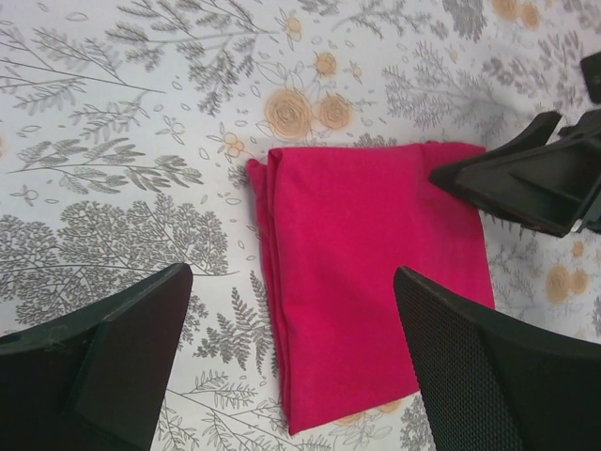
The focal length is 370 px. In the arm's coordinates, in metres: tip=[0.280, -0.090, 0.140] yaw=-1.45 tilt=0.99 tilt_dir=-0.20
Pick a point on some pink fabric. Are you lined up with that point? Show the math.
Pink fabric: pixel (347, 215)
Where the gripper would land if it went straight down: (217, 260)
Error right in the picture ≈ 0.090 m
Error up in the picture ≈ 0.032 m
Picture right, in the arm's axes = (cos(yaw), sin(yaw)) = (cos(-1.45), sin(-1.45)) = (0.121, -0.993)
Picture up, in the arm's axes = (-sin(yaw), cos(yaw)) = (0.993, 0.121)
Move = error right × picture right + error up × picture up = 0.090 × (0.121, -0.993) + 0.032 × (0.993, 0.121) = (0.043, -0.085) m
New position = tip + move = (0.280, -0.090) + (0.043, -0.085) = (0.323, -0.175) m
Distance to move = √(0.043² + (-0.085)²) = 0.095 m
Lined up (within 0.02 m)? 0.095 ≥ 0.02, so no
